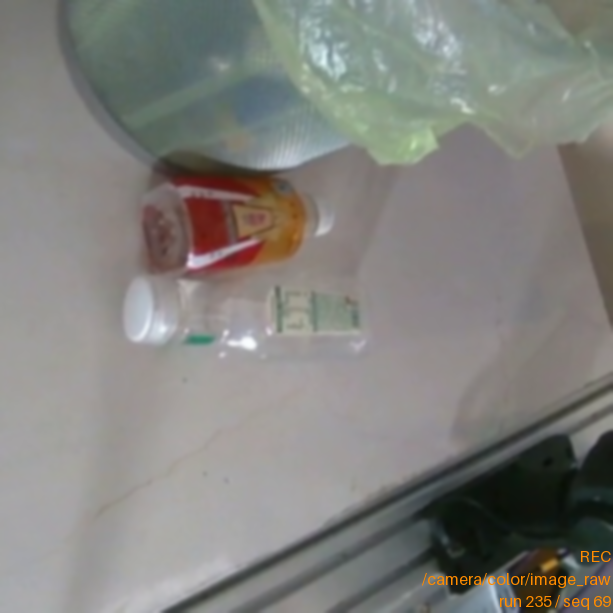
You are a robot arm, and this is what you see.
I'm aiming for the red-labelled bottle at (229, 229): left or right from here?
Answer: Left.
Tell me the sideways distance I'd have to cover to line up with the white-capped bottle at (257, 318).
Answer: For the white-capped bottle at (257, 318): 3 cm left.
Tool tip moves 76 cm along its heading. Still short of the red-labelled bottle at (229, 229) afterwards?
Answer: Nope
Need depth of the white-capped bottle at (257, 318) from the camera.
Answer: 44 cm, roughly.
